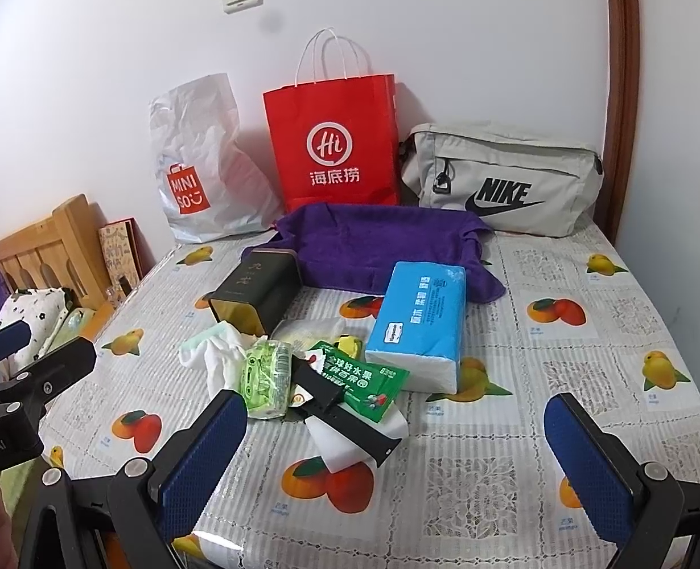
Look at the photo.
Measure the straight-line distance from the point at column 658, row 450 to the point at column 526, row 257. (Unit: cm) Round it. 36 cm
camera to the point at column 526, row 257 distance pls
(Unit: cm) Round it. 51 cm
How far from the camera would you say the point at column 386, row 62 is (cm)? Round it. 61 cm
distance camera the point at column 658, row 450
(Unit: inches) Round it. 8 in
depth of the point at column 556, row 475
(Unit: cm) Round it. 23 cm
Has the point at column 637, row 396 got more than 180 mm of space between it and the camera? Yes
